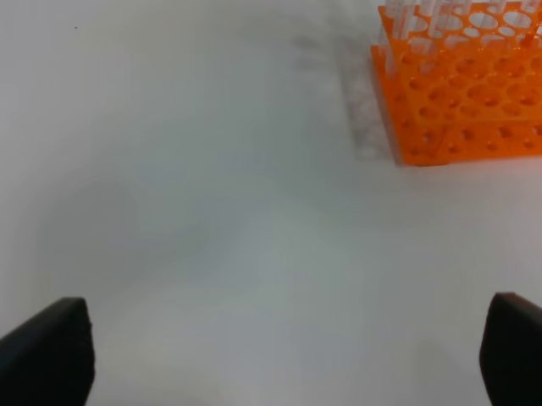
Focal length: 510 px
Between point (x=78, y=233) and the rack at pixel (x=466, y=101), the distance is 30.2 centimeters.
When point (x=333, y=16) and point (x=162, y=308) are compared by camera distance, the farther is point (x=333, y=16).
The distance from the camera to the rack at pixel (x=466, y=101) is 38.2 centimeters.
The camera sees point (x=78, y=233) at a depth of 37.9 centimeters.
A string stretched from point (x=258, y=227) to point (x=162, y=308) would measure 9.1 centimeters.
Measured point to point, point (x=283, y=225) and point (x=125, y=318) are 12.8 centimeters apart.
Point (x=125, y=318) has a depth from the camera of 33.9 centimeters.
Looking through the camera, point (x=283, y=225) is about 38.5 centimeters away.
